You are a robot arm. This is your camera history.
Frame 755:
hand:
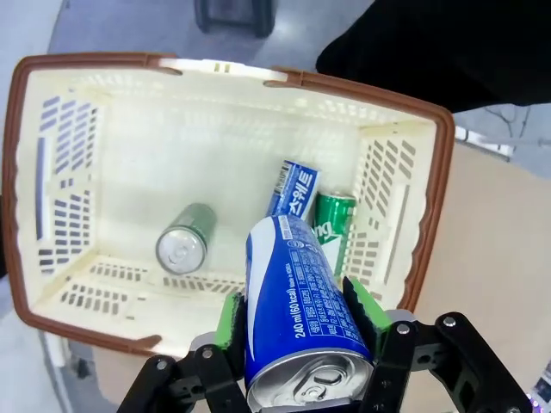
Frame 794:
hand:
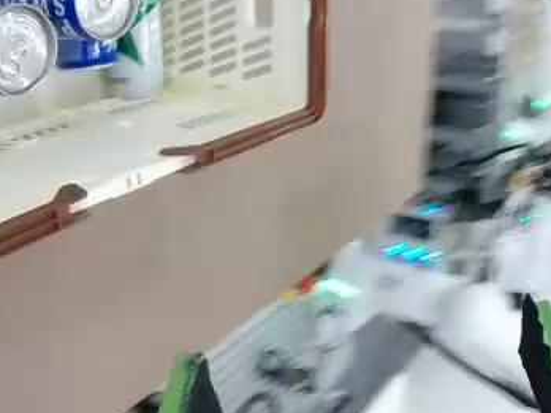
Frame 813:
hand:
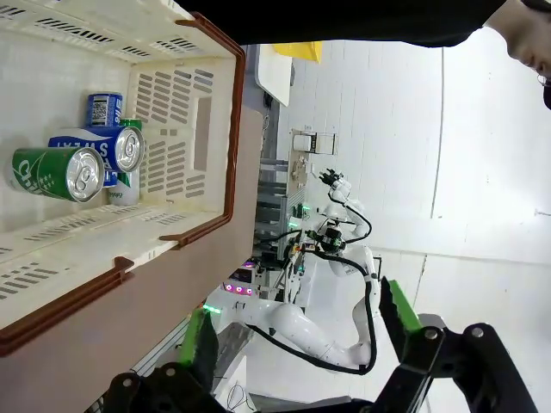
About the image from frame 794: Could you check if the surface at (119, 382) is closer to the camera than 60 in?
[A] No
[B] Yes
[B] Yes
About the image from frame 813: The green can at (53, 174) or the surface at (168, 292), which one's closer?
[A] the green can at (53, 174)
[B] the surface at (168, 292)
[A] the green can at (53, 174)
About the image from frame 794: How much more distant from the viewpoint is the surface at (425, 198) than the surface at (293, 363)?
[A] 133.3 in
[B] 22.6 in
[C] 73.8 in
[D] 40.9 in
[C] 73.8 in
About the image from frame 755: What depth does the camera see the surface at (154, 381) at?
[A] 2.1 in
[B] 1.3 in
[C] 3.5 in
[C] 3.5 in
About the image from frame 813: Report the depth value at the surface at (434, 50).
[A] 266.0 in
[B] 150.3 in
[B] 150.3 in
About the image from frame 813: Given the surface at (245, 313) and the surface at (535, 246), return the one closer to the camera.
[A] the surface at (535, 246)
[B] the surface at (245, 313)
[B] the surface at (245, 313)
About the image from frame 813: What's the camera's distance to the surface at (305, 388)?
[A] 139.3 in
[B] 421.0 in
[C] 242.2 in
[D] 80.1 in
[A] 139.3 in
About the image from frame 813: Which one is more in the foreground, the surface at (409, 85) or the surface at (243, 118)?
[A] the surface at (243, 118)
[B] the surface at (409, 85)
[A] the surface at (243, 118)
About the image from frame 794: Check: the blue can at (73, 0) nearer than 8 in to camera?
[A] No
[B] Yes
[A] No
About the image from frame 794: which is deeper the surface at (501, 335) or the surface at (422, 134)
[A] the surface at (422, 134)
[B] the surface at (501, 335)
[A] the surface at (422, 134)
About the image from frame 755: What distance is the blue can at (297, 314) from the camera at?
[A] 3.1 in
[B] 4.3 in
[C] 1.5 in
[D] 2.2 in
[B] 4.3 in
